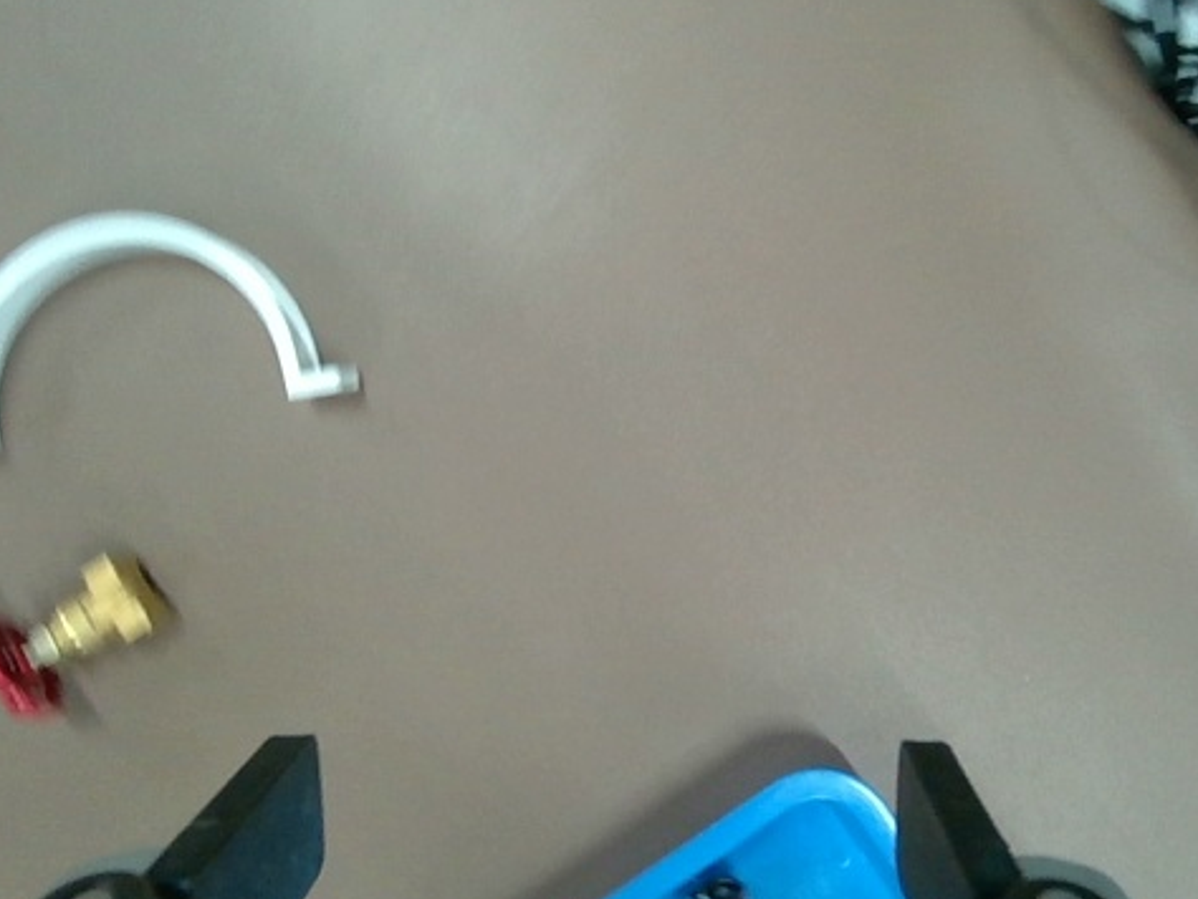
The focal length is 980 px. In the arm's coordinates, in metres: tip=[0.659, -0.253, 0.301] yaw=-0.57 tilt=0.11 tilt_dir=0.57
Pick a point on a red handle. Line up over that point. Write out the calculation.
Red handle: pixel (13, 667)
Going straight down, the gripper lands at: (622, 558)
Gap right in the image ≈ -0.272 m
Gap up in the image ≈ -0.040 m
Image right, in the arm's axes = (cos(yaw), sin(yaw)) = (cos(-0.57), sin(-0.57)) = (0.842, -0.540)
Image up, in the arm's axes = (-sin(yaw), cos(yaw)) = (0.540, 0.842)
Move = gap right × image right + gap up × image up = -0.272 × (0.842, -0.540) + (-0.040) × (0.540, 0.842) = (-0.251, 0.113) m
Goal = tip + move = (0.659, -0.253) + (-0.251, 0.113) = (0.408, -0.140) m
Distance to move = √((-0.251)² + 0.113²) = 0.275 m
Lined up before moving (within 0.02 m)? 0.275 ≥ 0.02, so no
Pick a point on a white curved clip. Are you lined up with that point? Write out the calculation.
White curved clip: pixel (137, 233)
Going straight down, the gripper lands at: (622, 558)
Gap right in the image ≈ -0.221 m
Gap up in the image ≈ 0.156 m
Image right, in the arm's axes = (cos(yaw), sin(yaw)) = (cos(-0.57), sin(-0.57)) = (0.842, -0.540)
Image up, in the arm's axes = (-sin(yaw), cos(yaw)) = (0.540, 0.842)
Move = gap right × image right + gap up × image up = -0.221 × (0.842, -0.540) + 0.156 × (0.540, 0.842) = (-0.102, 0.251) m
Goal = tip + move = (0.659, -0.253) + (-0.102, 0.251) = (0.557, -0.002) m
Distance to move = √((-0.102)² + 0.251²) = 0.271 m
Lined up (within 0.02 m)? 0.271 ≥ 0.02, so no
